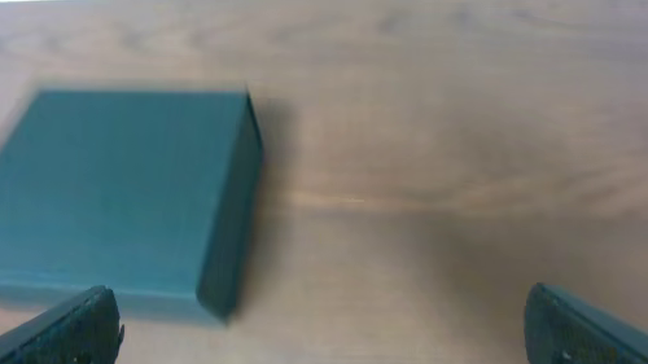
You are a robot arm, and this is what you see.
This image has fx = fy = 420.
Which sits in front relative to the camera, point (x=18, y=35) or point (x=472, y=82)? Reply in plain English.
Point (x=472, y=82) is closer to the camera.

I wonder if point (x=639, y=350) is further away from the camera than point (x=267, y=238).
no

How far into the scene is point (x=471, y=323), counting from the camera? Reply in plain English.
0.336 metres from the camera.

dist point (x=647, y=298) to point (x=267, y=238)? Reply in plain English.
Roughly 0.312 metres.

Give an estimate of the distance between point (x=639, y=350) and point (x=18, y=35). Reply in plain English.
I'd say 0.718 metres.

